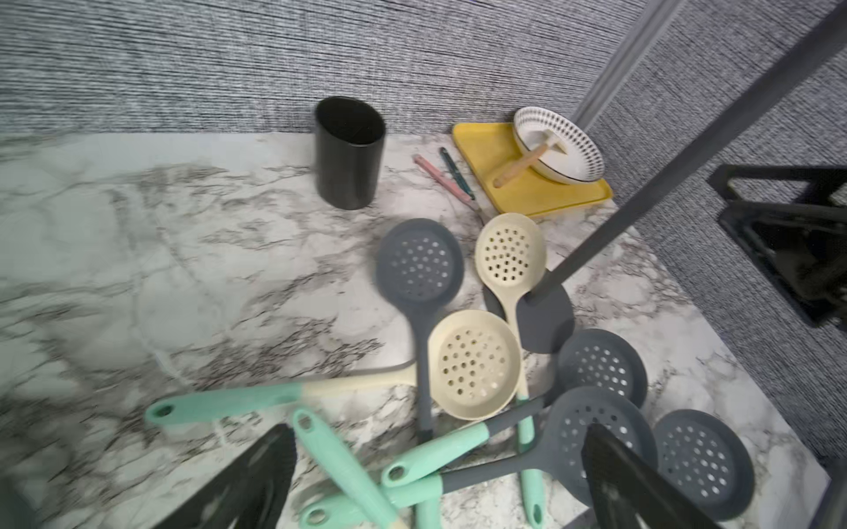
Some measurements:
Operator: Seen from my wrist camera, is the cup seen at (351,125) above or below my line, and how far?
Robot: Jog 2.8 in up.
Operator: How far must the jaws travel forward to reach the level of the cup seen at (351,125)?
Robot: Around 13.1 in to go.
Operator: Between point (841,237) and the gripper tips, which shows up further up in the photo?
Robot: In the photo, point (841,237) appears further up.
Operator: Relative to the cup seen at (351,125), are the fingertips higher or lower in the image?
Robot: In the image, the fingertips appear lower than the cup seen at (351,125).
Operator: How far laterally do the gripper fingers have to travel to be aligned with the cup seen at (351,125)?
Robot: Looks like 3.9 in left.
